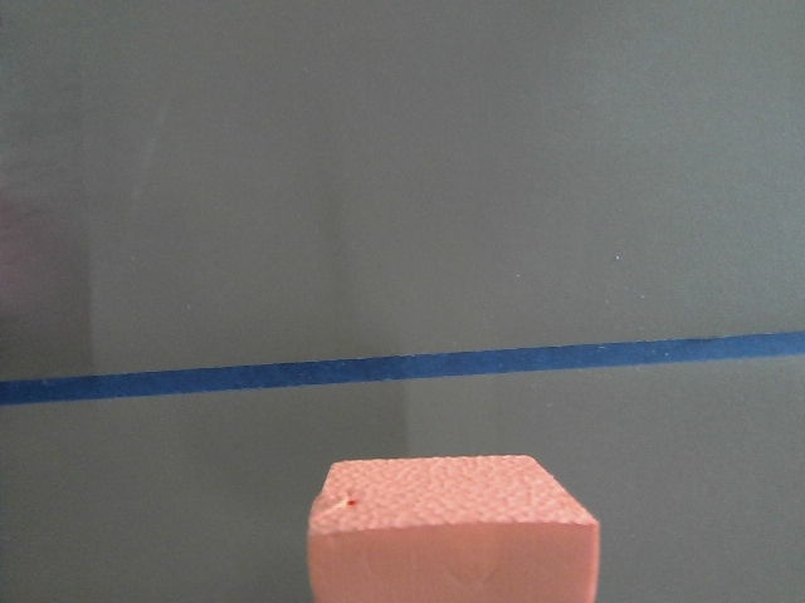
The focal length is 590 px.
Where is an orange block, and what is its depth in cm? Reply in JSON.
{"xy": [445, 528], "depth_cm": 10.7}
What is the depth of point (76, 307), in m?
0.242
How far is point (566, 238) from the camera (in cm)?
24.8
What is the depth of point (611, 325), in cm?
24.4
